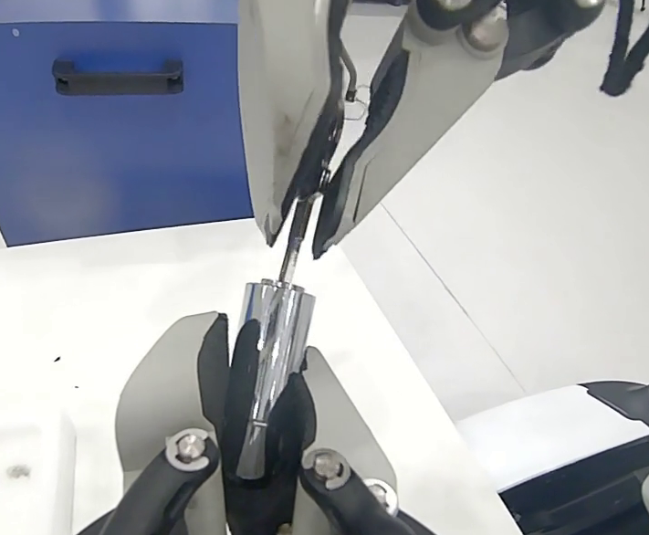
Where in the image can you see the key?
(293,256)

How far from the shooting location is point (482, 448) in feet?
2.306

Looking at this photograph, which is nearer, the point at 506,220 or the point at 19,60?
the point at 19,60

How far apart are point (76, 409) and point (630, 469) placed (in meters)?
0.860

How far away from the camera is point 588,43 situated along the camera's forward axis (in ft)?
14.153

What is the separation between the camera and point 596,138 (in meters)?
2.752

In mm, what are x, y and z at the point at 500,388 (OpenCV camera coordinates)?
(500, 341, 1270)

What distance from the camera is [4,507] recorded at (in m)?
0.253

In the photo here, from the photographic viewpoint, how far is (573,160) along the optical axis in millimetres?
2492

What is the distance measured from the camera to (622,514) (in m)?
0.656

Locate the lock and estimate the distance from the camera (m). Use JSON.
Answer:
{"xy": [270, 361], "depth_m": 0.112}

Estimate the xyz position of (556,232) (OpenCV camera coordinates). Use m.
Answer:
(0.931, -0.133, 1.948)

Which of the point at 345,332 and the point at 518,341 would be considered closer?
the point at 345,332

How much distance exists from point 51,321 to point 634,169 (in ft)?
9.402

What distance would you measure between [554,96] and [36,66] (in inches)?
129.86

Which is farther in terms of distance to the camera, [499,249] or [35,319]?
[499,249]

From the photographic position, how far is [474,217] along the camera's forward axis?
192.9 cm

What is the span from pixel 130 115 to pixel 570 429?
0.822 meters

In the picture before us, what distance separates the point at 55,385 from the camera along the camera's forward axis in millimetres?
369
